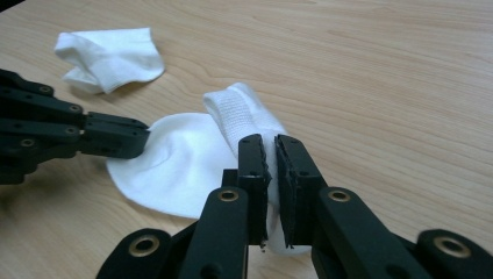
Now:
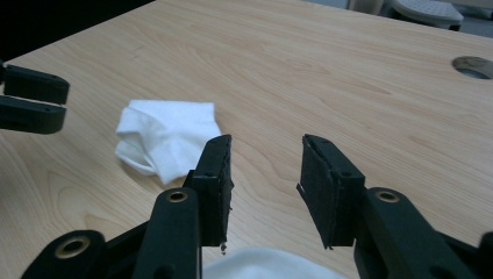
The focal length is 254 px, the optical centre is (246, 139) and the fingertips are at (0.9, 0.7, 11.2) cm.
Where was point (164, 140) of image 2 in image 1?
[103, 58]
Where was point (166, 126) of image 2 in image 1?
[105, 48]
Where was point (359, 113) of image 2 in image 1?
[286, 21]
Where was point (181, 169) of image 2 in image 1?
[120, 78]
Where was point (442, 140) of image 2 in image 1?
[356, 29]
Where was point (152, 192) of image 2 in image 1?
[99, 105]
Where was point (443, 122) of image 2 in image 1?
[359, 16]
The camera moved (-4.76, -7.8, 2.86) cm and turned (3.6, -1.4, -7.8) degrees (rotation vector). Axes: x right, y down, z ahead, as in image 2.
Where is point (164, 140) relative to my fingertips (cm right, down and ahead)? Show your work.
Same point in image 1: (103, 58)
Lens distortion: small
Corrected for the turn = (103, 58) rotated by (-3.6, 1.4, 7.8) degrees = (125, 59)
Parallax in y = 59 - 140 = -81 px
Pixels from centre = 59 - 139 = -80 px
Depth = (focal length · move down - pixels from centre · move ahead) / parallax = (254 · (-7.8) - (-80) · 2.86) / (-81) = (-1981.2 - (-228.8)) / (-81) = -1752.4 / (-81) = 21.6 cm
Right of the camera = (x - centre x) · depth / focal length = (164 - 246) · 21.6 / 254 = -7.0 cm
Down from the camera = (y - centre y) · depth / focal length = (140 - 139) · 21.6 / 254 = 0.1 cm
Offset = (right, down, depth) - fingertips = (-7.0, 0.1, 21.6) - (0.9, 0.7, 11.2) = (-7.9, -0.6, 10.4) cm
Between the fingers? no
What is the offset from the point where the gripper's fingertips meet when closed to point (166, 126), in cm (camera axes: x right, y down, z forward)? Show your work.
Same point in image 1: (105, 48)
Lens distortion: small
Corrected for the turn = (105, 48) rotated by (-3.6, 1.4, 7.8) degrees = (128, 49)
Parallax in y = 49 - 126 = -77 px
Pixels from centre = 49 - 139 = -90 px
Depth = (focal length · move down - pixels from centre · move ahead) / parallax = (254 · (-7.8) - (-90) · 2.86) / (-77) = (-1981.2 - (-257.4)) / (-77) = -1723.8 / (-77) = 22.4 cm
Right of the camera = (x - centre x) · depth / focal length = (166 - 246) · 22.4 / 254 = -7.1 cm
Down from the camera = (y - centre y) · depth / focal length = (126 - 139) · 22.4 / 254 = -1.1 cm
Offset = (right, down, depth) - fingertips = (-7.1, -1.1, 22.4) - (0.9, 0.7, 11.2) = (-8.0, -1.8, 11.2) cm
Between the fingers? no
